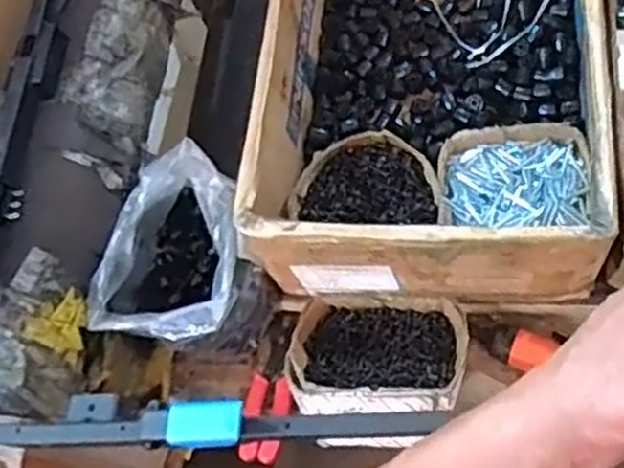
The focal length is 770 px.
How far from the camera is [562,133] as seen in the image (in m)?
0.803

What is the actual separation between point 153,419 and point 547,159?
0.460 metres

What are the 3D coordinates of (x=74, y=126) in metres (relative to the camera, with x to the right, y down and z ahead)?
(-0.227, -0.108, 0.800)

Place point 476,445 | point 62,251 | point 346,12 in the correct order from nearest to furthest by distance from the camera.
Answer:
point 476,445 < point 62,251 < point 346,12

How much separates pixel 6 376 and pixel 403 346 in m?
0.365

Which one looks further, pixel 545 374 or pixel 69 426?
pixel 69 426

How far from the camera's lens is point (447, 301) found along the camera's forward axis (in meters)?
0.815

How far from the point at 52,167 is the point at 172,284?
178 millimetres

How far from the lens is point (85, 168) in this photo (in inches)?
31.48

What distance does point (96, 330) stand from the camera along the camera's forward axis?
2.527 ft

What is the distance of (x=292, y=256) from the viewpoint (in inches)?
29.79

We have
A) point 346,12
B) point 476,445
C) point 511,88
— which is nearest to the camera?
point 476,445

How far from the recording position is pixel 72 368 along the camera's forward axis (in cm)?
76.8

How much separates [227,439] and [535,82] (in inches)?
20.92

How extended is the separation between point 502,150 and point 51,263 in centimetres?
45.6

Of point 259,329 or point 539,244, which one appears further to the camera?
point 259,329

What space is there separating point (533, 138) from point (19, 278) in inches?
20.20

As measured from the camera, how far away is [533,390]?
1.230ft

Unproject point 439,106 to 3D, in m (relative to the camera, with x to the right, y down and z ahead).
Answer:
(0.153, -0.153, 0.905)

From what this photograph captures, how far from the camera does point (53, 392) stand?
754 millimetres

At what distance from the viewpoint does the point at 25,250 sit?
75.0 cm

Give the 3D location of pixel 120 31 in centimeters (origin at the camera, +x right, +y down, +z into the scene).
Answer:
(-19.5, -21.3, 83.0)

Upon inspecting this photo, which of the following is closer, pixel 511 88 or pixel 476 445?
pixel 476 445
